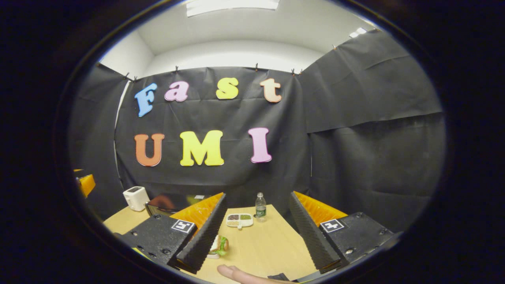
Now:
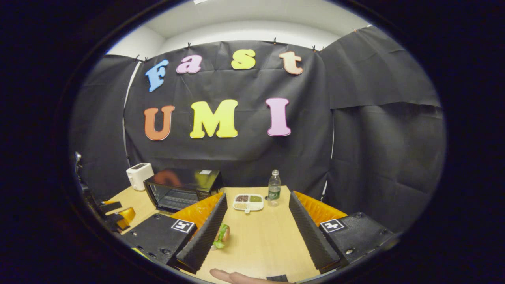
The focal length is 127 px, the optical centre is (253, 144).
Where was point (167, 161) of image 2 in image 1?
[160, 186]
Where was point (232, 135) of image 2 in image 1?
[219, 163]
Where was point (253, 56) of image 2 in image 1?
[236, 85]
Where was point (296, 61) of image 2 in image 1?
[276, 88]
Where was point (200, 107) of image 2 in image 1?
[188, 137]
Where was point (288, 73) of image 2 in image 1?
[268, 102]
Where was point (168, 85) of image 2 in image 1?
[157, 111]
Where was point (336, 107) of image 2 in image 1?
[312, 131]
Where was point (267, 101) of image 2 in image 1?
[249, 131]
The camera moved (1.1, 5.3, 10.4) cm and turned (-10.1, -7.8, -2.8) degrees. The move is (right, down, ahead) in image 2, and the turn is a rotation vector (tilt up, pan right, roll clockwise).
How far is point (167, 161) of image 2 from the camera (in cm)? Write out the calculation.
Same point in image 1: (160, 186)
Lens distortion: too large to triangulate
Estimated depth ≈ 83.2 cm
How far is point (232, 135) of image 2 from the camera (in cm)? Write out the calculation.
Same point in image 1: (219, 163)
Lens distortion: small
Without the rotation = (219, 163) rotated by (10.1, 7.8, 2.8) degrees = (237, 139)
Shift in x = 237 - 232 = 5 px, too small to triangulate
Estimated depth ≈ 87.8 cm
